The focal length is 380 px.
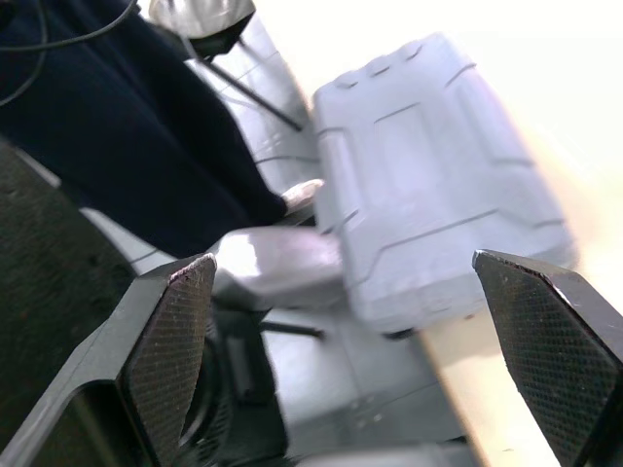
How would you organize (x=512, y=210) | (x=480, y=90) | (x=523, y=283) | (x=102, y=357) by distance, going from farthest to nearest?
1. (x=480, y=90)
2. (x=512, y=210)
3. (x=523, y=283)
4. (x=102, y=357)

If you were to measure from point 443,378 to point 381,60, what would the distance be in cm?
22.1

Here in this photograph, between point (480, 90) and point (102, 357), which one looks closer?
point (102, 357)

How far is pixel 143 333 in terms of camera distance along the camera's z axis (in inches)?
2.54

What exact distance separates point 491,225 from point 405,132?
8.5 centimetres

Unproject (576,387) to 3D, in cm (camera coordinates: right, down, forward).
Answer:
(4.6, 2.6, 6.5)

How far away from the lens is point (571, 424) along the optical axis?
0.067 metres

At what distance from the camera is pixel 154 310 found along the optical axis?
0.226ft

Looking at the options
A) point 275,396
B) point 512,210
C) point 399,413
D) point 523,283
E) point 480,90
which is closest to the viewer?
point 523,283

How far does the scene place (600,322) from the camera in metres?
0.063

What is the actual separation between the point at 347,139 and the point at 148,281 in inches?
8.05

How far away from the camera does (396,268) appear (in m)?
0.201

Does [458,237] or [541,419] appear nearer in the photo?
[541,419]

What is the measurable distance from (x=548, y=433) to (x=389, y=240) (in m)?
0.139

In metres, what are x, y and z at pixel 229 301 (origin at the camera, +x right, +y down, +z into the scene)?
(-0.091, 0.072, 0.417)

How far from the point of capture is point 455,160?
0.214 m

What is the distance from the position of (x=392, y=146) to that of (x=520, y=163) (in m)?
0.076

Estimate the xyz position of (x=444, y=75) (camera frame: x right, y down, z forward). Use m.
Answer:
(0.085, -0.104, 0.245)

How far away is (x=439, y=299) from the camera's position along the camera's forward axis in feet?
0.636

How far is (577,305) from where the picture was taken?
0.067 m

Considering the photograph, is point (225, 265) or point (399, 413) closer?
point (225, 265)

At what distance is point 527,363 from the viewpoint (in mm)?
81

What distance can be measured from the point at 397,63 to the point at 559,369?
9.86 inches
